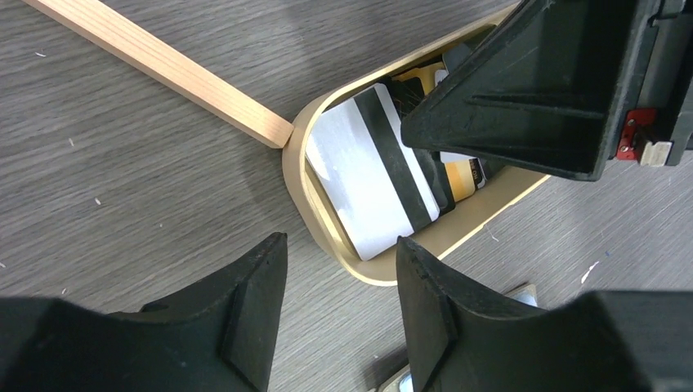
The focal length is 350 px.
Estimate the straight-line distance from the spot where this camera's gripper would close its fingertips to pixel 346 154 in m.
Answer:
0.056

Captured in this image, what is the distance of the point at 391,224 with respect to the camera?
20.3cm

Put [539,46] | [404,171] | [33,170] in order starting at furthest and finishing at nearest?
[404,171], [33,170], [539,46]

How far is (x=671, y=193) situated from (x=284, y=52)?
1.358 ft

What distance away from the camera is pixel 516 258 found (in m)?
0.277

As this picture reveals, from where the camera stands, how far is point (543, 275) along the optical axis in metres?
0.293

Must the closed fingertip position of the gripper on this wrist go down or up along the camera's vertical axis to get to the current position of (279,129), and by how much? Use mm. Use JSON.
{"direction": "up", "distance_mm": 50}

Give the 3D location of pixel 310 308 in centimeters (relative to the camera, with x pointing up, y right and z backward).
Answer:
(-6.5, -2.1, -20.8)

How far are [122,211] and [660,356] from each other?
0.185m

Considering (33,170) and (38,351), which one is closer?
(38,351)

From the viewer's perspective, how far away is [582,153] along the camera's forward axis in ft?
0.432

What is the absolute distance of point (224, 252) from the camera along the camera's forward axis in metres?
0.183

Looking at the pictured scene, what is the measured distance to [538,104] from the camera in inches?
5.04

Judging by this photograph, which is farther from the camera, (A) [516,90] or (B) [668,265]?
(B) [668,265]

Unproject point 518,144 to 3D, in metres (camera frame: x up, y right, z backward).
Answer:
(0.022, 0.071, -0.144)

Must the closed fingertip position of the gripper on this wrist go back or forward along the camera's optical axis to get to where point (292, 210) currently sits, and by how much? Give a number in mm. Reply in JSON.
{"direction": "forward", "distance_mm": 46}

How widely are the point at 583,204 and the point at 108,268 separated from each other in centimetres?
34.6

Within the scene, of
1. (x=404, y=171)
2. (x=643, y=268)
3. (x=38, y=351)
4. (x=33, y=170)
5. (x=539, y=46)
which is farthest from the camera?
(x=643, y=268)

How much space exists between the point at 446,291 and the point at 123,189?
15.0 centimetres

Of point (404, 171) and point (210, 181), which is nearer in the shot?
point (210, 181)

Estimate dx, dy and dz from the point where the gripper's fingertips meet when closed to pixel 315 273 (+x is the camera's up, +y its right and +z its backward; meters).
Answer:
(-0.026, -0.016, -0.057)

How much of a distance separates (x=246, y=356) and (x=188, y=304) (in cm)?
2.1

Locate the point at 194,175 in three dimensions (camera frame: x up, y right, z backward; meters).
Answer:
(0.011, -0.074, -0.172)

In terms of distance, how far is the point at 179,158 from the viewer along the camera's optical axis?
0.168 metres

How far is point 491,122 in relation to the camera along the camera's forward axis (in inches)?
5.65

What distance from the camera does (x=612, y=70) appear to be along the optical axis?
0.111m

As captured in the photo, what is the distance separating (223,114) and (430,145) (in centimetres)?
9.4
